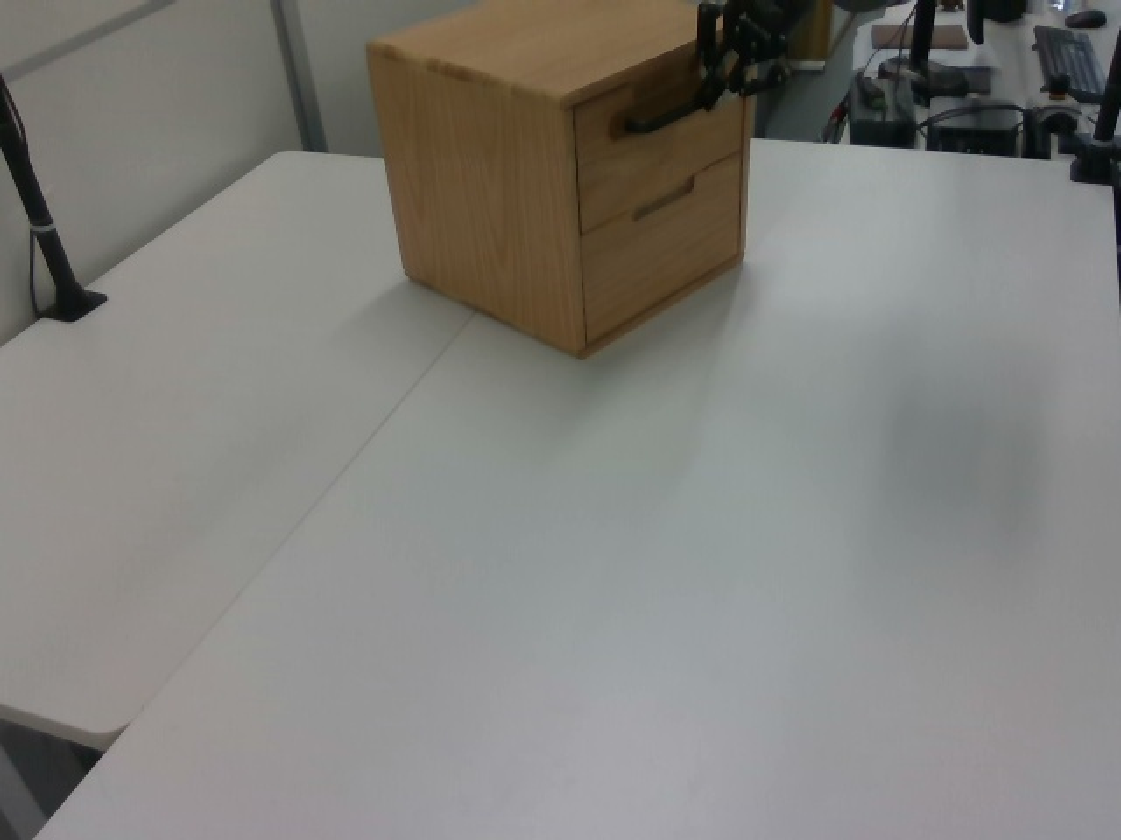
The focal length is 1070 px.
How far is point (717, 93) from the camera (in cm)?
123.0
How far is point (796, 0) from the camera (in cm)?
110.9
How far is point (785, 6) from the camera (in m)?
1.114
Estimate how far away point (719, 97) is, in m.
1.235
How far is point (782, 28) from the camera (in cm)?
113.7
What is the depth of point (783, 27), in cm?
113.5
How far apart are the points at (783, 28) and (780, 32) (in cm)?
0.5
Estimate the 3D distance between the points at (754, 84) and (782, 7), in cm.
10.0
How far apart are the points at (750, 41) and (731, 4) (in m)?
0.046
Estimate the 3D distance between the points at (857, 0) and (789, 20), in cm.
16.9
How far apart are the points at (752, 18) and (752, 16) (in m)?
0.002
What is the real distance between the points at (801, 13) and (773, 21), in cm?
3.0
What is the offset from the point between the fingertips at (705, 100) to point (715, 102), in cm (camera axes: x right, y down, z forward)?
1.0, 0.6, -1.5
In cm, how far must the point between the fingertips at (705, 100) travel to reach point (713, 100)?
2.1
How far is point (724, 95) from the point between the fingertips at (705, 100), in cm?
3.2
